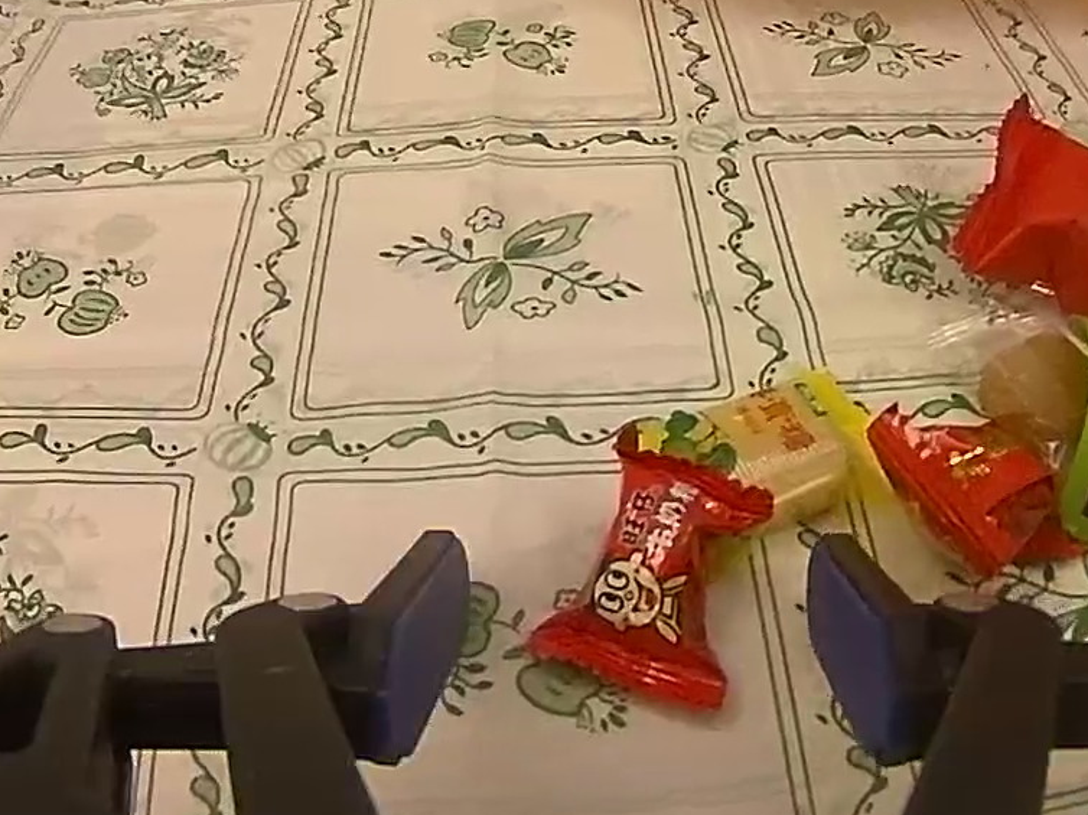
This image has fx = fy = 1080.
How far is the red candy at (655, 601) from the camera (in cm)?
17.1
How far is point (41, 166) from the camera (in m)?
0.249
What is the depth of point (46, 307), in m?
0.214
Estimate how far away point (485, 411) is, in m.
0.202
